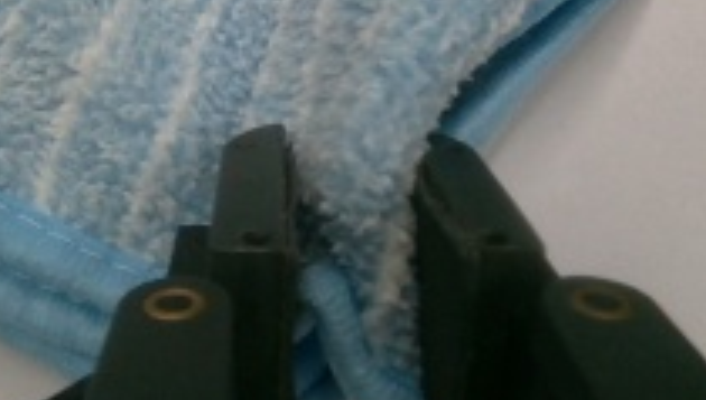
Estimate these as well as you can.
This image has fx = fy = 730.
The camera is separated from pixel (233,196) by 0.08 meters.
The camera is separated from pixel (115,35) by 0.10 meters.
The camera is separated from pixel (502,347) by 0.08 meters.
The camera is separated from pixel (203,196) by 0.10 meters.
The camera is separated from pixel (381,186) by 0.09 meters.
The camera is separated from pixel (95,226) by 0.09 meters.
